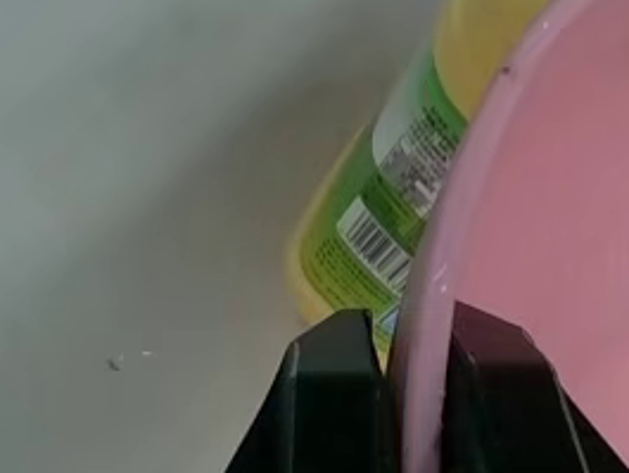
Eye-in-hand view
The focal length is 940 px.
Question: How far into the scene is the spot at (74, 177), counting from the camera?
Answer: 27.2 centimetres

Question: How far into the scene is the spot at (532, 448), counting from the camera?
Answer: 6.7 centimetres

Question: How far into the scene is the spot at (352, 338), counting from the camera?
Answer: 7.8 centimetres

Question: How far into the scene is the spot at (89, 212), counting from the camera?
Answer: 26.8 centimetres

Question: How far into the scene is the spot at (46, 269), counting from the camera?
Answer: 25.6 centimetres

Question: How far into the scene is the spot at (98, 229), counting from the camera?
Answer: 26.6 centimetres

